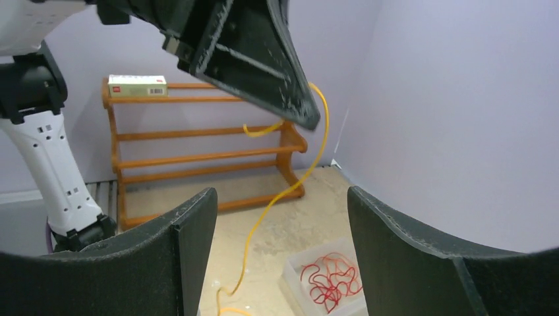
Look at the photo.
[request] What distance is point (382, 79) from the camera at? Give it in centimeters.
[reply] 86.0 cm
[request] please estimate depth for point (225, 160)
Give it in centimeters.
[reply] 91.3 cm
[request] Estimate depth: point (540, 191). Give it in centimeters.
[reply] 53.9 cm
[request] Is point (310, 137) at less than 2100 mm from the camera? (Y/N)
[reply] Y
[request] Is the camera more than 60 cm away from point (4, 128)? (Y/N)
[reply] N
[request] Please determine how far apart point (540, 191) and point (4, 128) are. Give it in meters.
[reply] 0.884 m
